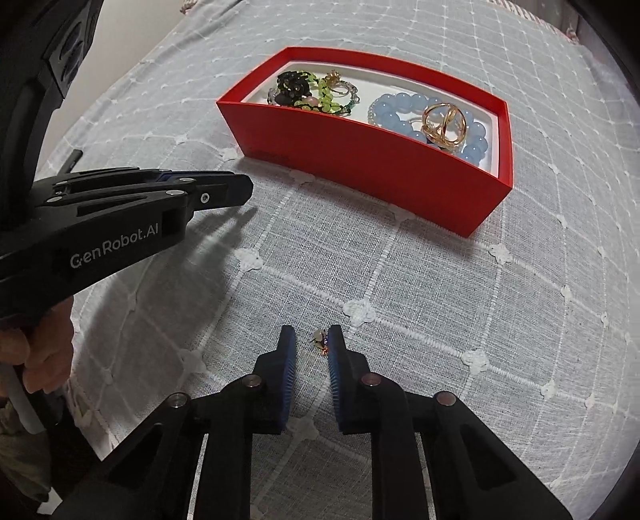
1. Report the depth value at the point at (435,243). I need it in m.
0.133 m
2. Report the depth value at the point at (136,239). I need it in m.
0.060 m
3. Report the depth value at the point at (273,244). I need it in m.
0.144 m
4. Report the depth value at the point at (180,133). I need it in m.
0.201 m
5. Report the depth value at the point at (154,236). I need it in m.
0.067 m
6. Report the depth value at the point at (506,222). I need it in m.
0.129 m
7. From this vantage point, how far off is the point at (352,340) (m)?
0.120 m
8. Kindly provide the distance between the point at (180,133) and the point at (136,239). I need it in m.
0.212 m
